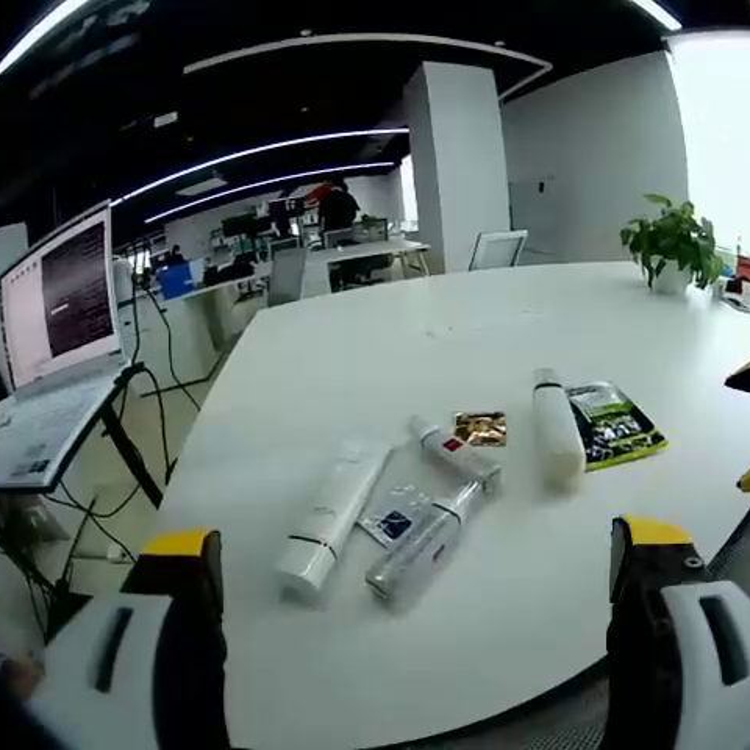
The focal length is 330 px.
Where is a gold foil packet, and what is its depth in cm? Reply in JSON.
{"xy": [480, 428], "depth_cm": 37.0}
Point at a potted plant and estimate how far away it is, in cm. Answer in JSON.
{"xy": [672, 246], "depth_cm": 72.4}
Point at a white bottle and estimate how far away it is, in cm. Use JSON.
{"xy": [557, 436], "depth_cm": 28.4}
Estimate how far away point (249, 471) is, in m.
0.336
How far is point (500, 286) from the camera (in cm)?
96.7
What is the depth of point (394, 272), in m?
3.682
